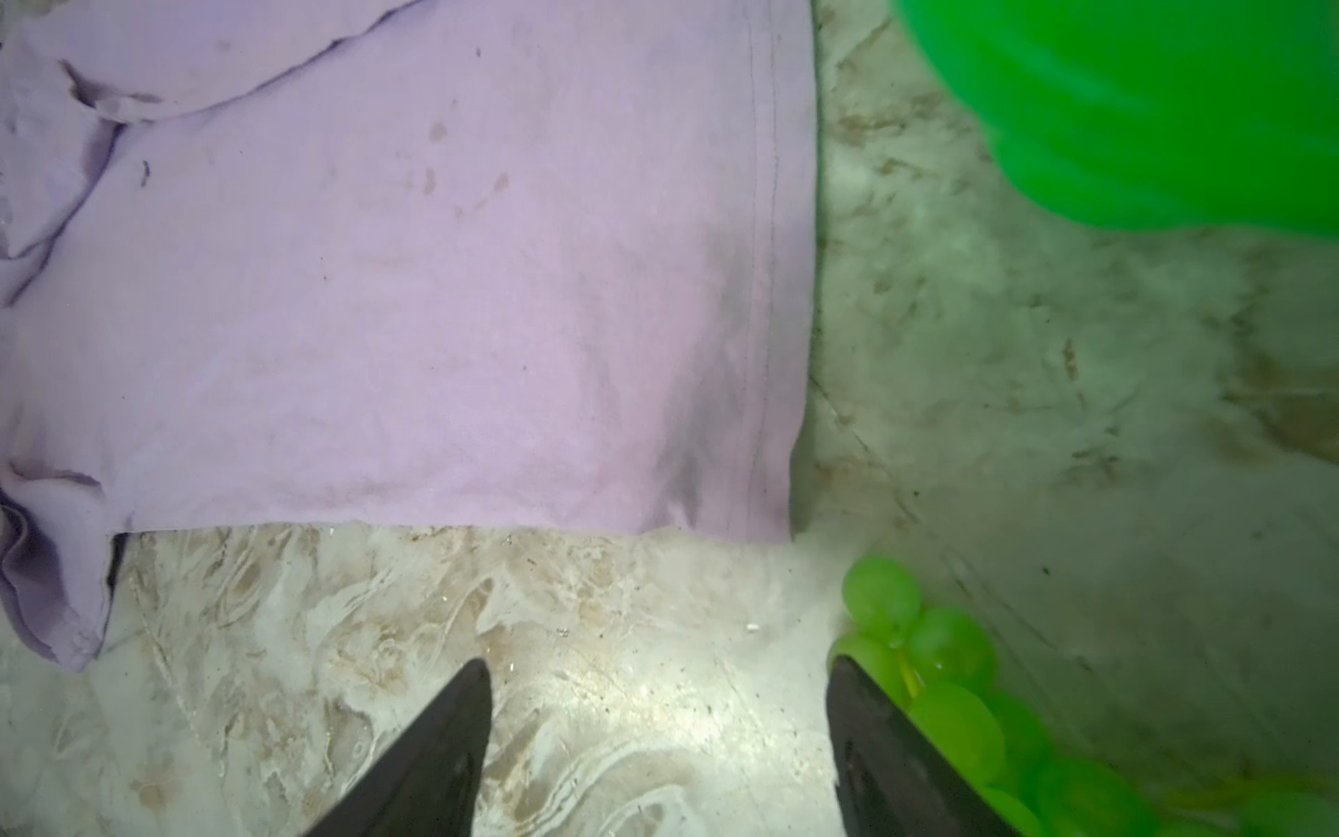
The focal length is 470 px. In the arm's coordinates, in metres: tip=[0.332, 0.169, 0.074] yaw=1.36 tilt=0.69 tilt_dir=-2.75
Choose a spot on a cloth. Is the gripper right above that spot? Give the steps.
Cloth: at (420, 277)
Going straight down, the gripper lands at: (733, 602)
Gap right in the picture ≈ -0.132 m
Gap up in the picture ≈ 0.115 m
Picture right, in the arm's axes = (cos(yaw), sin(yaw)) = (cos(1.36), sin(1.36)) = (0.209, 0.978)
Picture up, in the arm's axes = (-sin(yaw), cos(yaw)) = (-0.978, 0.209)
Move = gap right * picture right + gap up * picture up = -0.132 * (0.209, 0.978) + 0.115 * (-0.978, 0.209) = (-0.140, -0.105) m
Target = tip + move = (0.332, 0.169) + (-0.140, -0.105) = (0.192, 0.064) m
Length of the move = sqrt((-0.140)^2 + (-0.105)^2) = 0.175 m
Lined up (within 0.02 m)? 0.175 >= 0.02, so no
